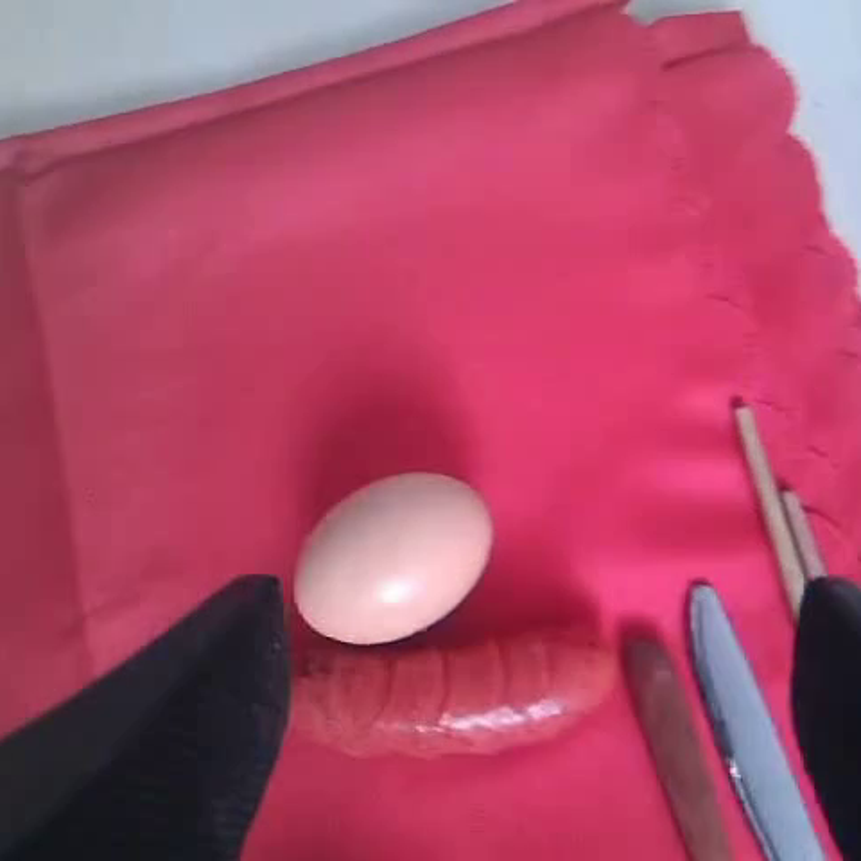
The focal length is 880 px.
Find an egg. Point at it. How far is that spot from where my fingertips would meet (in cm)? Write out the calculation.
Where the fingertips would meet: at (549, 644), depth: about 12.0 cm
Egg: at (400, 551), depth: about 23.5 cm
Ahead = object depth - fingertip depth = 23.5 - 12.0 = 11.5 cm
Right of the fingertips: about -3.8 cm
Down from the fingertips: about 0.8 cm
Straight-line distance = sqrt(ahead^2 + right^2 + down^2) = sqrt(11.5^2 + (-3.8)^2 + 0.8^2) = 12.1 cm
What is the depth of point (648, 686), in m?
0.253
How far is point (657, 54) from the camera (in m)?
0.316
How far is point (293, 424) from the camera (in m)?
0.284
